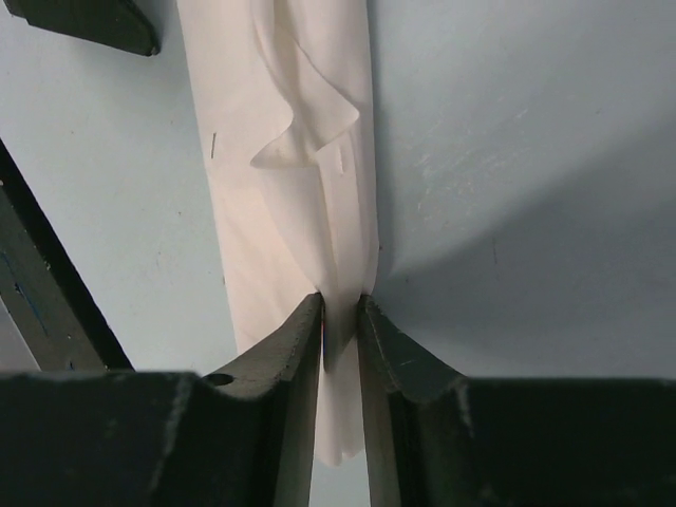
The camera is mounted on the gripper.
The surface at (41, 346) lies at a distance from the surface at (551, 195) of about 42 cm.
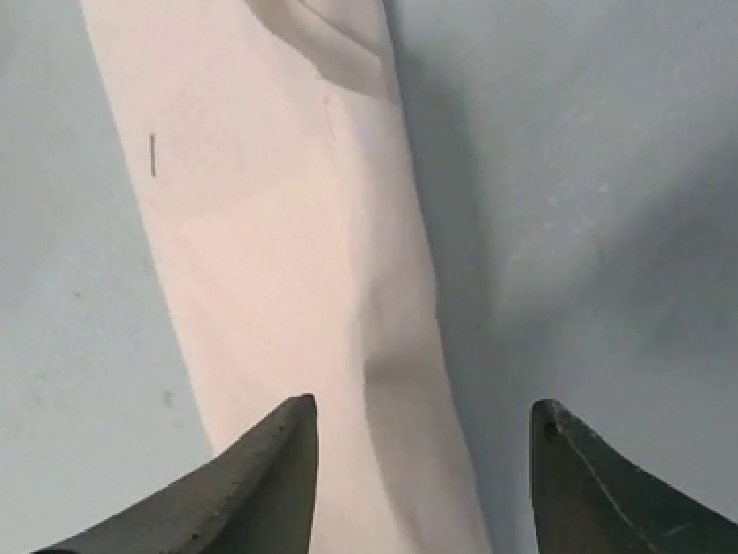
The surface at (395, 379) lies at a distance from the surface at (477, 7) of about 7 cm.
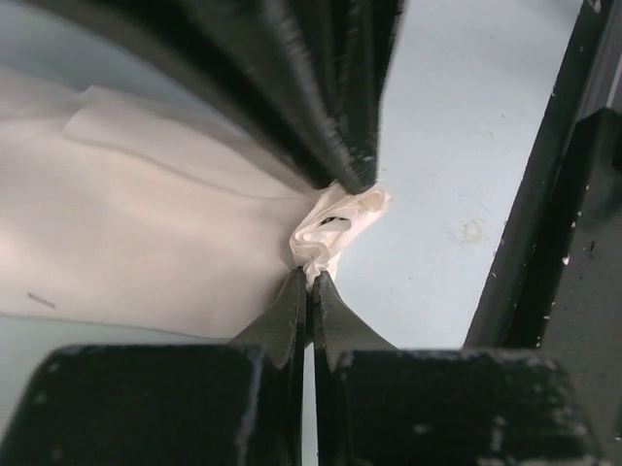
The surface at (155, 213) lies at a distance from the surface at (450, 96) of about 15 cm.
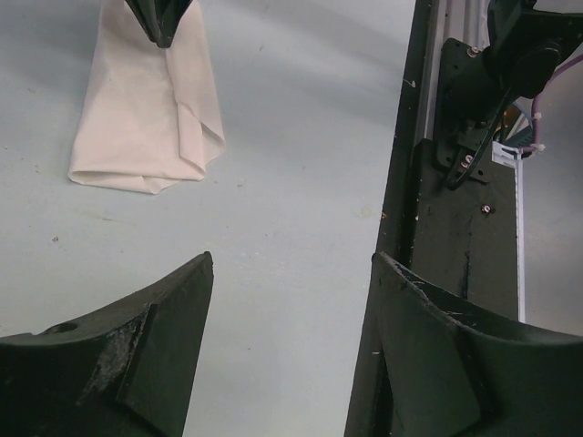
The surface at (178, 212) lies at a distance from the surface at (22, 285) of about 12 cm.
